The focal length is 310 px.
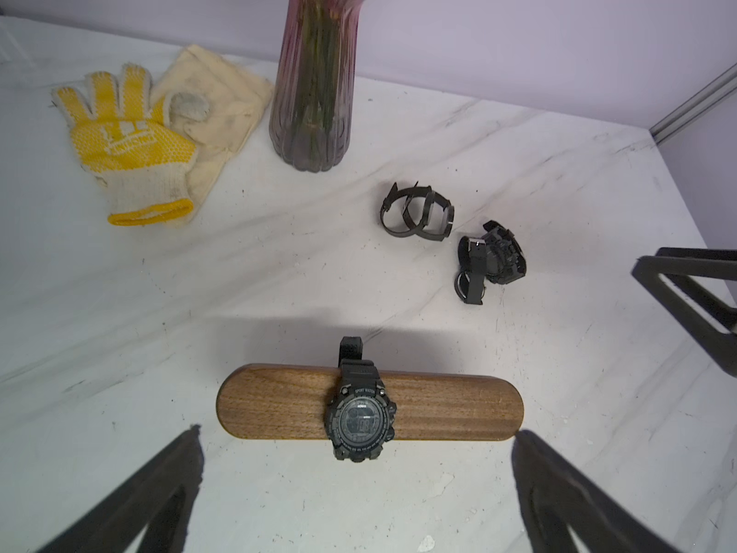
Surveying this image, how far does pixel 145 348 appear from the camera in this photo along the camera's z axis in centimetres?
29.1

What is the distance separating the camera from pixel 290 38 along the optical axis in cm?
28.6

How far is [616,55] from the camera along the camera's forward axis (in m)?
0.537

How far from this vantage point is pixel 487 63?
1.701 ft

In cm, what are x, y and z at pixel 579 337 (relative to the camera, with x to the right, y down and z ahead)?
(28.8, 7.8, 43.5)

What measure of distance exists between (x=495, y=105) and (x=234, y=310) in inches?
21.61

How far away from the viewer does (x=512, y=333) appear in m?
0.407

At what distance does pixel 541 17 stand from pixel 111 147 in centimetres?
60.3

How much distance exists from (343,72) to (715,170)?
757 millimetres

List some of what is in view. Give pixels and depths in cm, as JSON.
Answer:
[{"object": "stand", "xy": [452, 406], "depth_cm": 26.3}, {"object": "worktop", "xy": [69, 334], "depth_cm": 27.8}]

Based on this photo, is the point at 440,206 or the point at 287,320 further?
the point at 440,206

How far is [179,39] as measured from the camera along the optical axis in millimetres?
429

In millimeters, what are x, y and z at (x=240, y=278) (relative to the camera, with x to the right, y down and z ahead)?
(-141, 1, 338)

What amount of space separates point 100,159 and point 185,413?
259 mm

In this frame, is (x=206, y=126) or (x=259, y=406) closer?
(x=259, y=406)

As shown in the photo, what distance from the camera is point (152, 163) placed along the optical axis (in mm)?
326

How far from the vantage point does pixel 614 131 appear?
64.3 centimetres

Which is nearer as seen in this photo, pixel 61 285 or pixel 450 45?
pixel 61 285
